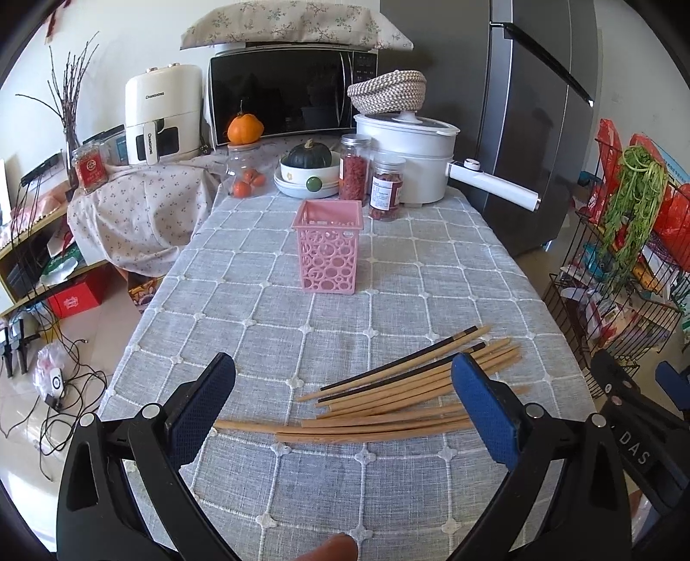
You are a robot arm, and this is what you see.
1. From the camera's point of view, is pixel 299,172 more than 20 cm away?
Yes
